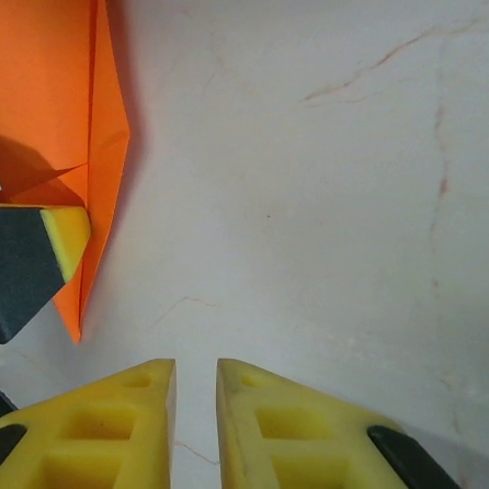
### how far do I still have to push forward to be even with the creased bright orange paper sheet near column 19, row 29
0.118 meters more.

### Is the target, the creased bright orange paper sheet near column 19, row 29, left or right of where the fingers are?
Left for the creased bright orange paper sheet near column 19, row 29.

